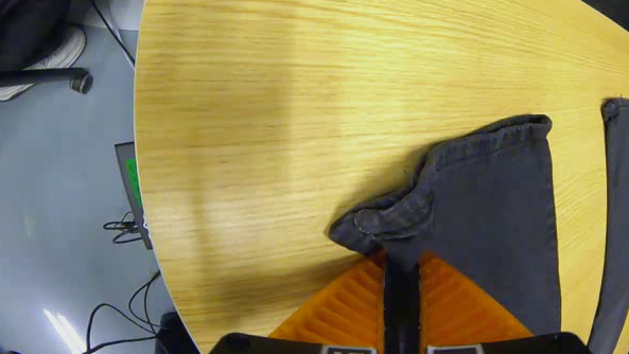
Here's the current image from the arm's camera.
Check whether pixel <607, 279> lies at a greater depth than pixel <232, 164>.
Yep.
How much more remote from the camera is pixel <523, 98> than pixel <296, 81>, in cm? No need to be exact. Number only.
6
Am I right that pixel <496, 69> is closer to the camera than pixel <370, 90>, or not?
Nope.
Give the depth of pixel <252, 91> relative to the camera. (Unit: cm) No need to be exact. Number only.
12
